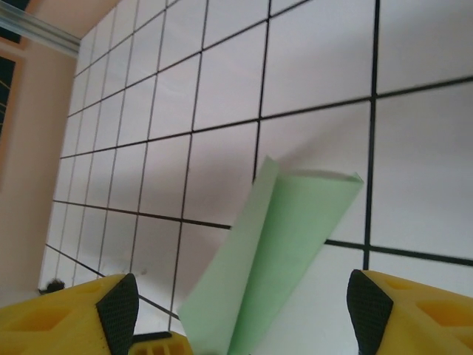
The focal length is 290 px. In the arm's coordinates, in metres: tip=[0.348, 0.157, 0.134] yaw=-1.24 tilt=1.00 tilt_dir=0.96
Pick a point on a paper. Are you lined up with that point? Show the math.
Paper: at (291, 214)
Going straight down, the gripper lands at: (377, 275)
Error right in the picture ≈ -0.057 m
Error up in the picture ≈ 0.045 m
Picture right, in the arm's axes = (cos(yaw), sin(yaw)) = (cos(-1.24), sin(-1.24)) = (0.325, -0.946)
Picture up, in the arm's axes = (-sin(yaw), cos(yaw)) = (0.946, 0.325)
Move = error right * picture right + error up * picture up = -0.057 * (0.325, -0.946) + 0.045 * (0.946, 0.325) = (0.024, 0.069) m
Target = tip + move = (0.348, 0.157) + (0.024, 0.069) = (0.372, 0.226) m
Distance to move = sqrt(0.024^2 + 0.069^2) = 0.073 m
Lined up (within 0.02 m)? 0.073 >= 0.02, so no
